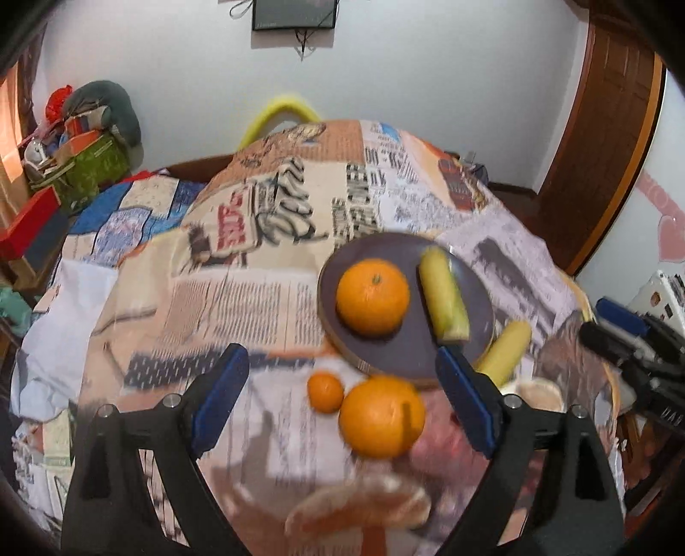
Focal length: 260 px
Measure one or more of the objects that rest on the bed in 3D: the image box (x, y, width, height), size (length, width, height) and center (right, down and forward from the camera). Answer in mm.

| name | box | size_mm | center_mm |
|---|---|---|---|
| small orange fruit | [307, 371, 37, 43] | [28, 26, 24] | [-13, 89, 186] |

